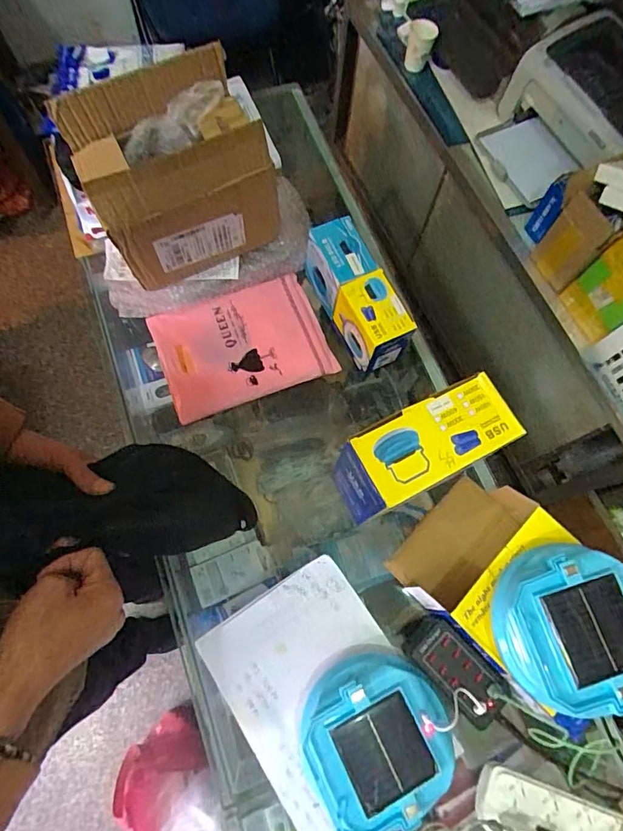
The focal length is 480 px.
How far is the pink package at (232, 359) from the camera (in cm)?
75.6
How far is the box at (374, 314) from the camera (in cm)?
71.6
